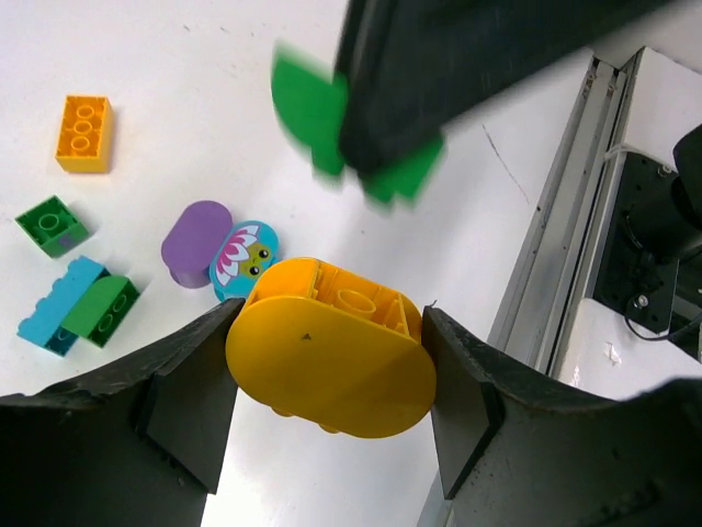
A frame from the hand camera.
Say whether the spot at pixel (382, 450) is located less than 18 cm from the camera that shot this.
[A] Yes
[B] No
[B] No
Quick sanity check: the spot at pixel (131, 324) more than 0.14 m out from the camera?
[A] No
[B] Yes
[B] Yes
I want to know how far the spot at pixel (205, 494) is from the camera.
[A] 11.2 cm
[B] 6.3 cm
[A] 11.2 cm
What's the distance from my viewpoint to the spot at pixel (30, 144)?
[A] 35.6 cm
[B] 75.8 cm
[A] 35.6 cm
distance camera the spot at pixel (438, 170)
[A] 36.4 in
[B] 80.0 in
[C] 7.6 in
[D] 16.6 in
[D] 16.6 in
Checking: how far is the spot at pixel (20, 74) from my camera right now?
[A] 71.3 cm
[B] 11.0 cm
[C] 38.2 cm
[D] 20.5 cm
[C] 38.2 cm
